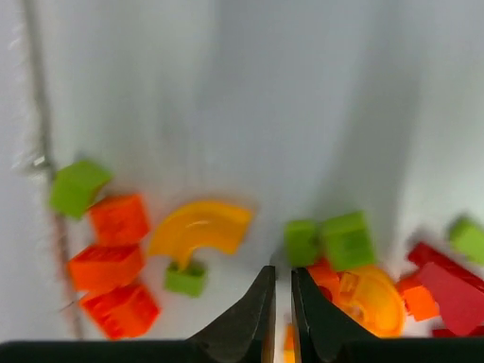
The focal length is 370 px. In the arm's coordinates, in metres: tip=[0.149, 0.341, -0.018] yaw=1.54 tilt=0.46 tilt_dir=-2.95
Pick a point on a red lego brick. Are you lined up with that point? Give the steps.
Red lego brick: pixel (465, 306)
Where the gripper would land: (283, 274)
Error right in the picture ≈ 0.068 m
Error up in the picture ≈ -0.005 m
Picture right, in the arm's axes = (cos(yaw), sin(yaw)) = (cos(1.54), sin(1.54)) = (0.031, 1.000)
Picture up, in the arm's axes = (-sin(yaw), cos(yaw)) = (-1.000, 0.031)
Move = error right × picture right + error up × picture up = 0.068 × (0.031, 1.000) + (-0.005) × (-1.000, 0.031) = (0.007, 0.068) m
New position = tip + move = (0.149, 0.341) + (0.007, 0.068) = (0.156, 0.409) m
Length of the move = √(0.007² + 0.068²) = 0.068 m
Lined up (within 0.02 m)? 0.068 ≥ 0.02, so no
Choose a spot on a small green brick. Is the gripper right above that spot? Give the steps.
Small green brick: pixel (78, 182)
Where the gripper would land: (283, 274)
Error right in the picture ≈ -0.071 m
Error up in the picture ≈ 0.040 m
Picture right, in the arm's axes = (cos(yaw), sin(yaw)) = (cos(1.54), sin(1.54)) = (0.031, 1.000)
Picture up, in the arm's axes = (-sin(yaw), cos(yaw)) = (-1.000, 0.031)
Move = error right × picture right + error up × picture up = -0.071 × (0.031, 1.000) + 0.040 × (-1.000, 0.031) = (-0.042, -0.070) m
New position = tip + move = (0.149, 0.341) + (-0.042, -0.070) = (0.107, 0.271) m
Length of the move = √((-0.042)² + (-0.070)²) = 0.082 m
Lined up (within 0.02 m)? 0.082 ≥ 0.02, so no
